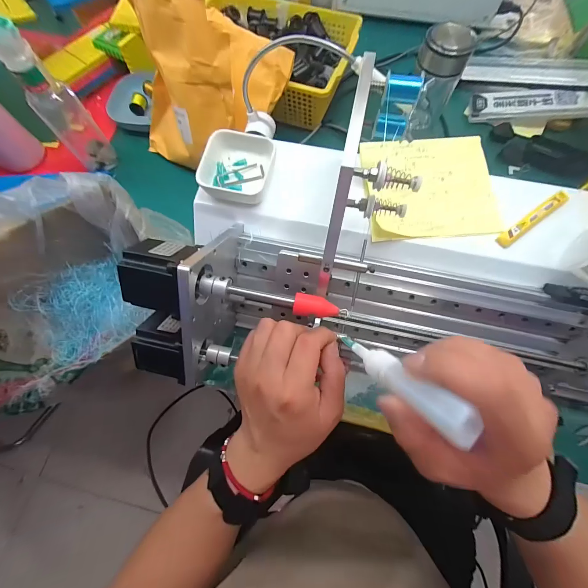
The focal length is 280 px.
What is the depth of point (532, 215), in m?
0.320
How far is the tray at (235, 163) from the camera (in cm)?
33.9
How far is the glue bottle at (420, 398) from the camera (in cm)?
19.4
